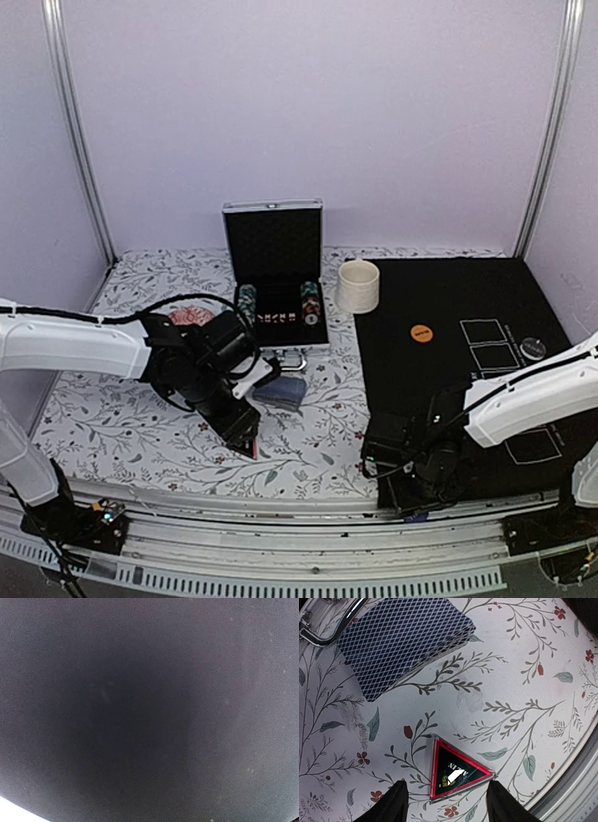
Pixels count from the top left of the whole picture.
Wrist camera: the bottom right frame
how far r the fingers from the triangle marker at (455, 771)
In mm, please. A rough figure will do.
=> 38
